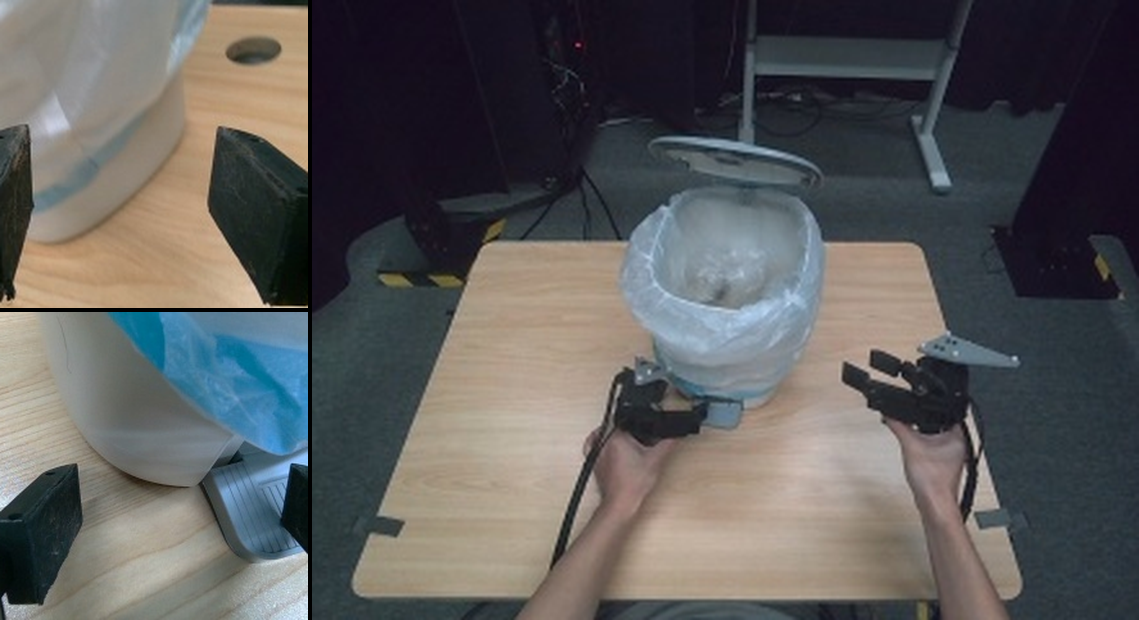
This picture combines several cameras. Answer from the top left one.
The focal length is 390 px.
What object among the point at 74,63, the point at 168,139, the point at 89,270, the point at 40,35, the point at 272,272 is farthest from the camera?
the point at 168,139

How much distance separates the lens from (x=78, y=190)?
236 mm

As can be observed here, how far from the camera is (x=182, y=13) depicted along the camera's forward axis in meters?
0.213

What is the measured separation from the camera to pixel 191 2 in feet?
0.701

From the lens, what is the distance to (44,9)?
0.462 feet

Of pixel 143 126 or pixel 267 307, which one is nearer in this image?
pixel 267 307

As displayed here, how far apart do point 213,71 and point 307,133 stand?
0.365 feet

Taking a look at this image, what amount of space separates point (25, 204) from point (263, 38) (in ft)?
1.186

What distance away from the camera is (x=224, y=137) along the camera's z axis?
0.102 metres

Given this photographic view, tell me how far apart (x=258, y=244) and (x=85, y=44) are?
114mm

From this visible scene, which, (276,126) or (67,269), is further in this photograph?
(276,126)

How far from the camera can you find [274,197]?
0.266 feet

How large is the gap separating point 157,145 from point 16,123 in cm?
12.5

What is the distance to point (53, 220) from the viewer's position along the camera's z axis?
0.805 ft

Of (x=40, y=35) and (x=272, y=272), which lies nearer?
(x=272, y=272)

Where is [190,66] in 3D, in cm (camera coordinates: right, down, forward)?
(3.3, -8.6, 39.1)

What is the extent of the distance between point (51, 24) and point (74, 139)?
6.2cm

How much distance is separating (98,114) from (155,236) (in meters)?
0.105

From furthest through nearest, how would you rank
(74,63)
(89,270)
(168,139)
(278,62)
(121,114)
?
1. (278,62)
2. (168,139)
3. (89,270)
4. (121,114)
5. (74,63)

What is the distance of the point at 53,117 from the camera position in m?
0.180

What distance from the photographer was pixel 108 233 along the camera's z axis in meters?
0.268

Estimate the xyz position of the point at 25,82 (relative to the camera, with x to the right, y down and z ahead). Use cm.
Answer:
(-5.4, -3.1, 15.9)

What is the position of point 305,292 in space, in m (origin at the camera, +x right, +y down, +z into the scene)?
(0.029, 0.028, 0.084)
